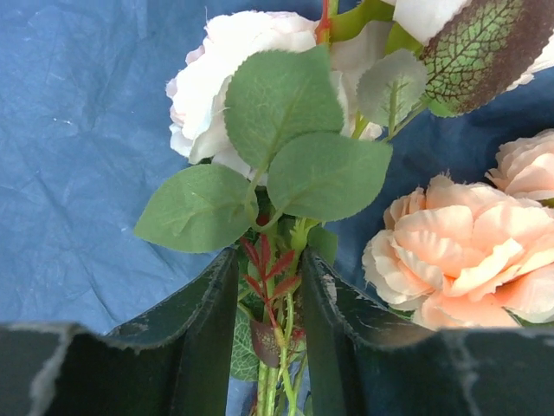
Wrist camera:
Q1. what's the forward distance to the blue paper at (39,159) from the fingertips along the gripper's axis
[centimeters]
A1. 3.0 cm

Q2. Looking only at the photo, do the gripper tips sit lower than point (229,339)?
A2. no

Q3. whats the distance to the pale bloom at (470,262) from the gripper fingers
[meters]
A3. 0.072 m

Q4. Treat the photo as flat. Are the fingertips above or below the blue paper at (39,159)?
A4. below

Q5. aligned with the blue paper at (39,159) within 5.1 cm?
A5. no

